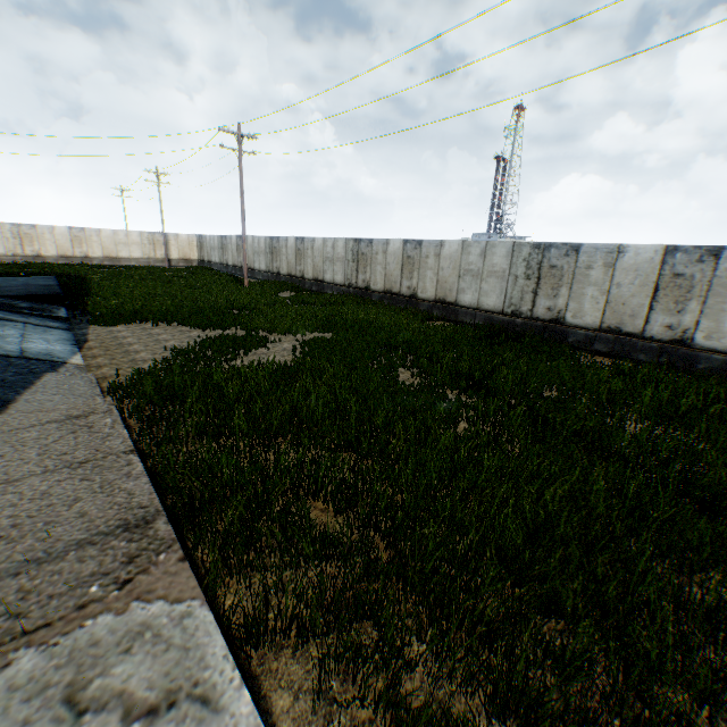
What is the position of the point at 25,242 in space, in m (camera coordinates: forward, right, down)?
(34.12, -31.73, -11.36)

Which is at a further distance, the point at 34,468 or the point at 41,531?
the point at 34,468

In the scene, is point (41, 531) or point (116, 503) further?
point (116, 503)

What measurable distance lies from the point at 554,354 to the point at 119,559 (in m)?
12.4

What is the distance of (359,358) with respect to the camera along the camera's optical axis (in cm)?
1053

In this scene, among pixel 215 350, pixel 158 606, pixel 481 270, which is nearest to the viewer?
pixel 158 606

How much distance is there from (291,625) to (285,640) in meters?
0.14

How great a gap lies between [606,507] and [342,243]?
68.7ft

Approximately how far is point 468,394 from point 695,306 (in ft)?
27.1

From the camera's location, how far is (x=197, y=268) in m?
38.6

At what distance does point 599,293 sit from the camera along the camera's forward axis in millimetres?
12625

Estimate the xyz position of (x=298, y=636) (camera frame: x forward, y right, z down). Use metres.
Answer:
(2.87, -0.52, 2.15)

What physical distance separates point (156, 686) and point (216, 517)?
2182mm

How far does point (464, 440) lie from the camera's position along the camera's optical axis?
6.12m

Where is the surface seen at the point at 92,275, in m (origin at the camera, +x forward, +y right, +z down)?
(25.47, -18.98, -6.17)

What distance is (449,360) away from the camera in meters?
10.1

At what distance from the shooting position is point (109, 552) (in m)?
3.02

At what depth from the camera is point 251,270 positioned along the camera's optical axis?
33.2 meters

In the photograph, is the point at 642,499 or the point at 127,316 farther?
the point at 127,316

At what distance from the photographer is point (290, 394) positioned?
730 centimetres

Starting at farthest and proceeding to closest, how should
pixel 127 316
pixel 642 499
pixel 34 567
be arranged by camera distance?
pixel 127 316 → pixel 642 499 → pixel 34 567

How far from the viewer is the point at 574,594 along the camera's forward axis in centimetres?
313

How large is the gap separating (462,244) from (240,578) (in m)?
15.9
